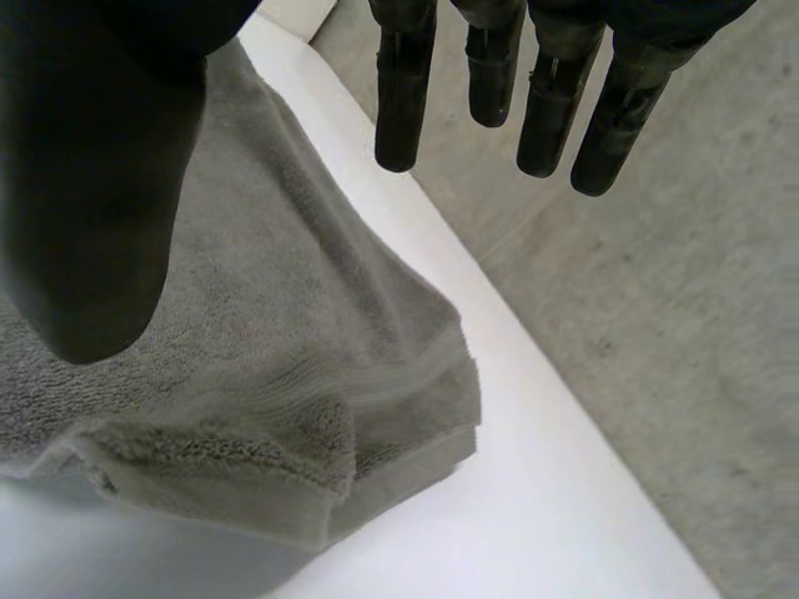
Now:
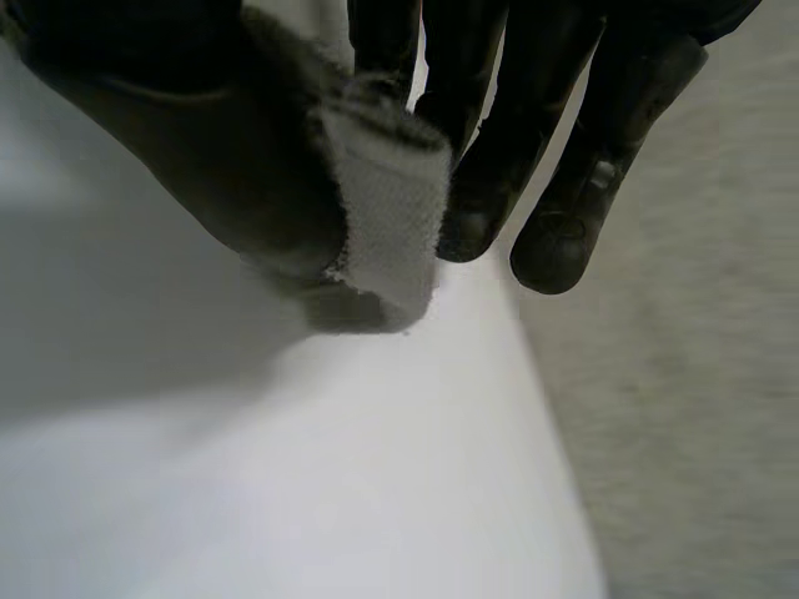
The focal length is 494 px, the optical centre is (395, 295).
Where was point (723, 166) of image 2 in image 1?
[744, 228]
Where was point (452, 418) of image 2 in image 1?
[541, 569]
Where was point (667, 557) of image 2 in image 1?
out of view
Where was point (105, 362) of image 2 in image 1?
out of view
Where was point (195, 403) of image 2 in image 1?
out of view
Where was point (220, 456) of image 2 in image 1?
out of view
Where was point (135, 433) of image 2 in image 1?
out of view
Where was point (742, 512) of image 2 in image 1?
out of view
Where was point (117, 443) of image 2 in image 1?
out of view
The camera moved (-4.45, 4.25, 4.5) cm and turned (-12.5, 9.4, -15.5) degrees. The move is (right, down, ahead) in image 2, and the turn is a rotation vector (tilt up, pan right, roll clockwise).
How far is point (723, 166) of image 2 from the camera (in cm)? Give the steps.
In image 1: (744, 228)
Lens distortion: small
With the camera's turn undone = (744, 228) rotated by (12.5, -9.4, 15.5) degrees = (662, 208)
Parallax in x = 662 - 723 = -61 px
Pixels from centre = 662 - 395 = 267 px
Depth = (focal length * move right - pixels from centre * move ahead) / parallax = (494 * (-4.45) - 267 * 4.5) / (-61) = (-2198.3 - 1201.5) / (-61) = -3399.8 / (-61) = 55.7 cm
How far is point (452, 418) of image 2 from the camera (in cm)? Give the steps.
In image 1: (541, 569)
Lens distortion: small
With the camera's turn undone = (541, 569) rotated by (12.5, -9.4, 15.5) degrees = (392, 453)
Parallax in x = 392 - 452 = -60 px
Pixels from centre = 392 - 395 = -3 px
Depth = (focal length * move right - pixels from centre * move ahead) / parallax = (494 * (-4.45) - (-3) * 4.5) / (-60) = (-2198.3 - (-13.5)) / (-60) = -2184.8 / (-60) = 36.4 cm
